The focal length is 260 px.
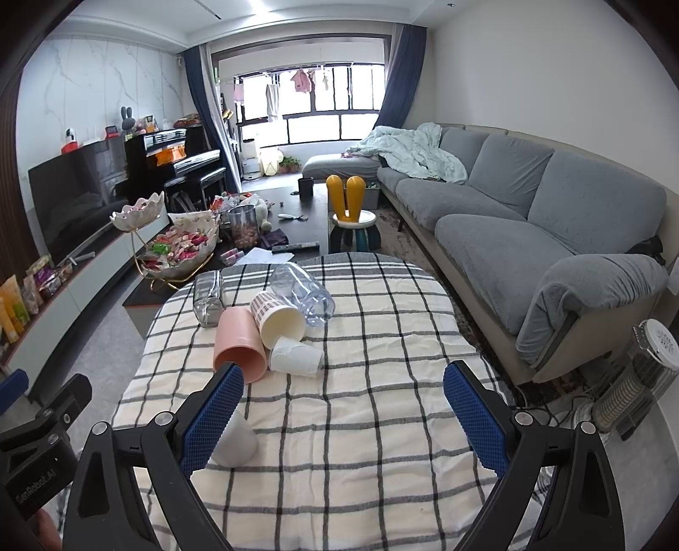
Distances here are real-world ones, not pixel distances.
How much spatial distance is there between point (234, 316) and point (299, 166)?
4505 millimetres

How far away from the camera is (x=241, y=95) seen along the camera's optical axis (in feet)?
9.637

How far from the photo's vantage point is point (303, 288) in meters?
0.406

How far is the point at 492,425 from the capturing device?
0.063 meters

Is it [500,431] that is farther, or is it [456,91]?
[456,91]

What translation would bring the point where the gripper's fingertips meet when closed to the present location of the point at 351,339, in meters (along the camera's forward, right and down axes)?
(0.267, 0.010, 0.037)

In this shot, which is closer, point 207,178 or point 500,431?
point 500,431

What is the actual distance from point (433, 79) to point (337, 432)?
373.6cm

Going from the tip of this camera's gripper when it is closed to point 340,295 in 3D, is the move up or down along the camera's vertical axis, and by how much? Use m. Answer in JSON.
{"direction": "up", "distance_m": 0.029}

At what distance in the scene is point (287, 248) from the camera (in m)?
0.823

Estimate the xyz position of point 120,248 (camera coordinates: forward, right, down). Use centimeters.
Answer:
(134.1, -159.0, -30.7)

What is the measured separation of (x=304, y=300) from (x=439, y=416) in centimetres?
24.8

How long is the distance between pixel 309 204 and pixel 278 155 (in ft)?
11.799

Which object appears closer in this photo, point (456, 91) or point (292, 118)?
point (456, 91)

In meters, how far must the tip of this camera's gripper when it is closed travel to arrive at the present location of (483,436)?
0.077

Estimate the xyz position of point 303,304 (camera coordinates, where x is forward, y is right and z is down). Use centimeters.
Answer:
(38.5, -5.9, 2.0)

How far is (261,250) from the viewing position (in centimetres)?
82.5

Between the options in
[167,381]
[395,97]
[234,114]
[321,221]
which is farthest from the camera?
[234,114]

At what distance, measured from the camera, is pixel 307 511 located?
0.633ft

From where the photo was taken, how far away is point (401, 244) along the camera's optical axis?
1.712 metres

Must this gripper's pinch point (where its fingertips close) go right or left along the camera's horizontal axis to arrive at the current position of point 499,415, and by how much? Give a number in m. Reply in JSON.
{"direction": "right", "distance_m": 0.049}

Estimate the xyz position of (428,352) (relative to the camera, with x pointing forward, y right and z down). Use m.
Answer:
(0.365, 0.125, 0.090)

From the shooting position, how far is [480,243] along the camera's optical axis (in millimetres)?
838

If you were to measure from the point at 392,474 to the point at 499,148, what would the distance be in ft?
6.204

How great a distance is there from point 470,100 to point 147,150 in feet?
10.102

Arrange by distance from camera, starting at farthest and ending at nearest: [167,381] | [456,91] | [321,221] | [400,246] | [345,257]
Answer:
1. [456,91]
2. [400,246]
3. [321,221]
4. [345,257]
5. [167,381]

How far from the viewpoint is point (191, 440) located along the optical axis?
2.37 inches
